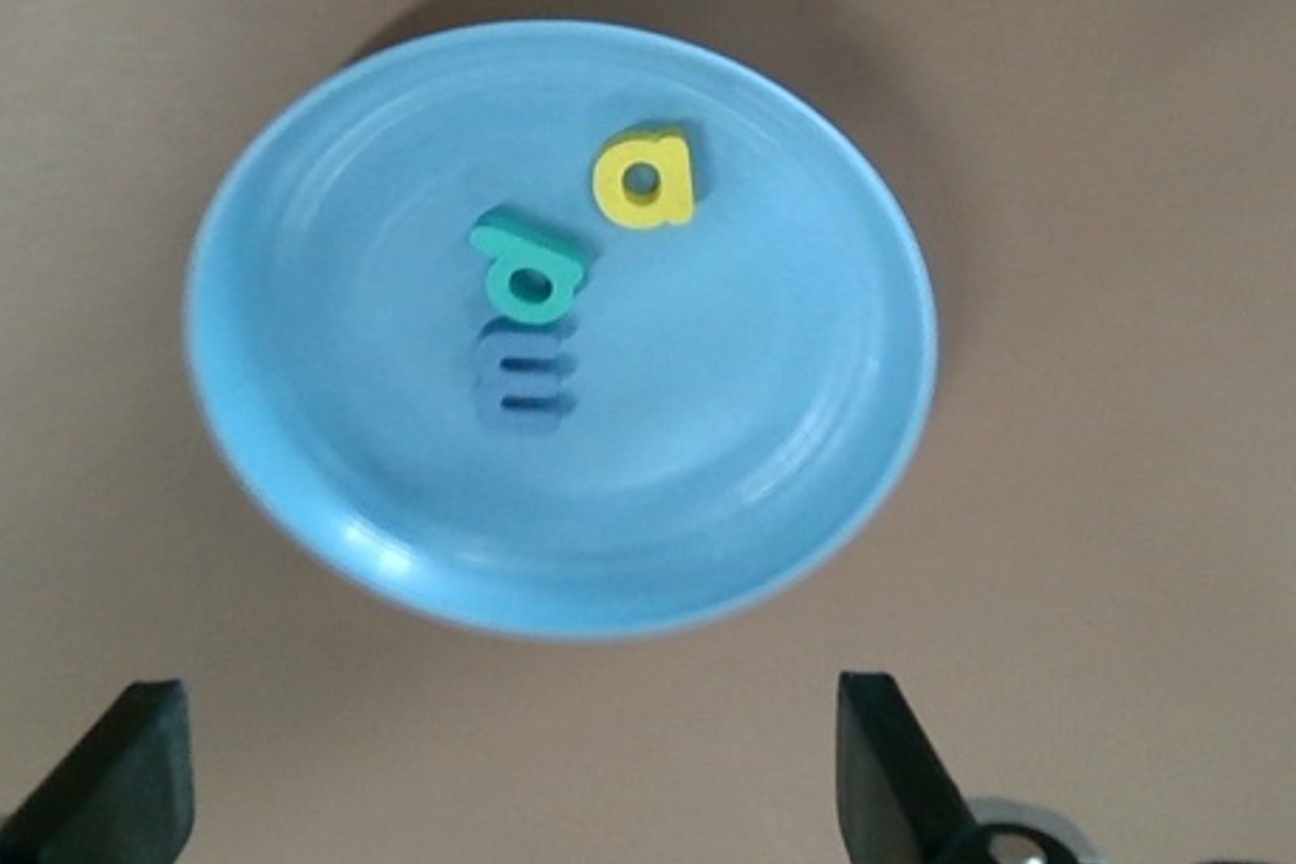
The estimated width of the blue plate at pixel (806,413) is 19.5 centimeters.
